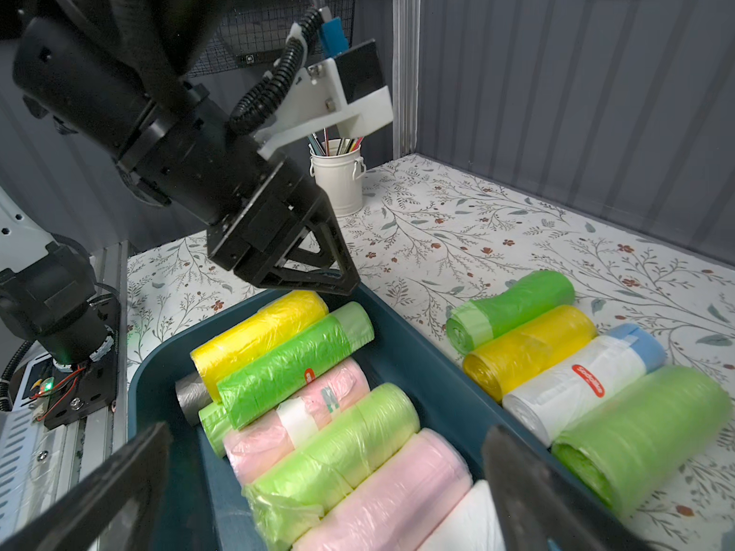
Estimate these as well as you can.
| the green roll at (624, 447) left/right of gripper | Right |
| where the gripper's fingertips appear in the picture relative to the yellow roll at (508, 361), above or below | Below |
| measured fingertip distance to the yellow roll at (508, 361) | 26cm |
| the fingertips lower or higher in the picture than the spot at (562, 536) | Higher |
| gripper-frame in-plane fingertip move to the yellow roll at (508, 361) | 17cm right, 12cm down |
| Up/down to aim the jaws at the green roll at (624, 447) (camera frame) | Down |
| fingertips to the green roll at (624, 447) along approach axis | 8cm |
